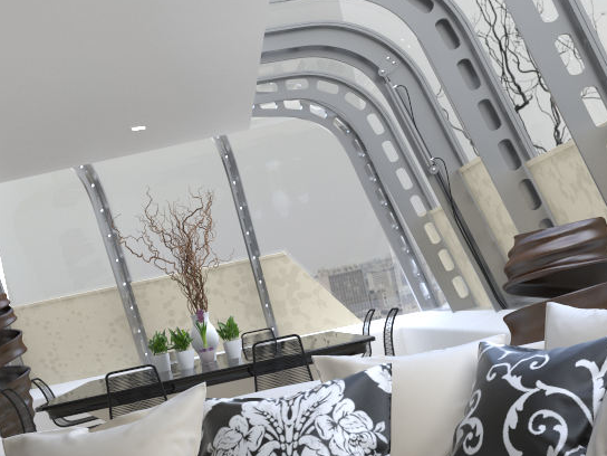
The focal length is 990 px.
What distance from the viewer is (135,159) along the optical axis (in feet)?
37.2

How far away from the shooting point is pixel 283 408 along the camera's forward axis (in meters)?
2.66

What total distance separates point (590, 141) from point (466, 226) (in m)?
3.02

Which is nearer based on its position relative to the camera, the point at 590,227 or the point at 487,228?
the point at 590,227

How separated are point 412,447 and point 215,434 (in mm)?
538

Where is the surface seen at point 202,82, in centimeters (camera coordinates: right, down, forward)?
(-76, -110, 770)

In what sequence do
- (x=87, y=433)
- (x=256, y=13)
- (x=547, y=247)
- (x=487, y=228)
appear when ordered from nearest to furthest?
(x=87, y=433) < (x=547, y=247) < (x=256, y=13) < (x=487, y=228)

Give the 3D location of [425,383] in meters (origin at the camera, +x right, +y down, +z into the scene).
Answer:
(0.35, 0.44, 2.77)

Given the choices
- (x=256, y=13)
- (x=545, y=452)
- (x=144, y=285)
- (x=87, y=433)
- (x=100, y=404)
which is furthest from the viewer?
(x=144, y=285)

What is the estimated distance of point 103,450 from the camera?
2601 mm

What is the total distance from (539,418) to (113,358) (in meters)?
10.1

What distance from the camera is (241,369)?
7268 mm

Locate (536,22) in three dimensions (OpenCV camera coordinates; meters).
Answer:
(1.18, -1.04, 5.00)

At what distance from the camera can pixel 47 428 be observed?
11.6 m

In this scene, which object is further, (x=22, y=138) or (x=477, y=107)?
(x=22, y=138)

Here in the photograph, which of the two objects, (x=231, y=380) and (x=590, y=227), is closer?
(x=590, y=227)

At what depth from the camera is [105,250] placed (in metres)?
11.8

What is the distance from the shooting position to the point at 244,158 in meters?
11.3

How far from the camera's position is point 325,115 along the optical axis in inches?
431

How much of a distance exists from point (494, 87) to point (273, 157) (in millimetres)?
5056

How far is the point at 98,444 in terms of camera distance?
2629 millimetres

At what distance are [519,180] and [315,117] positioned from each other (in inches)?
176

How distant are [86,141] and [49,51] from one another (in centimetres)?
294
